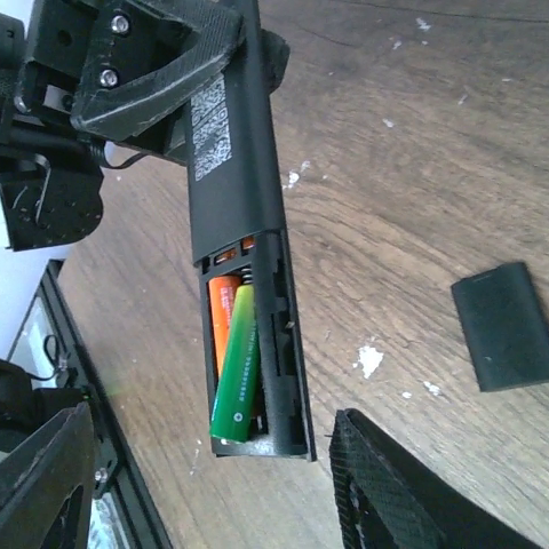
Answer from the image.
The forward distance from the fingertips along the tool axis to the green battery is 2 cm.
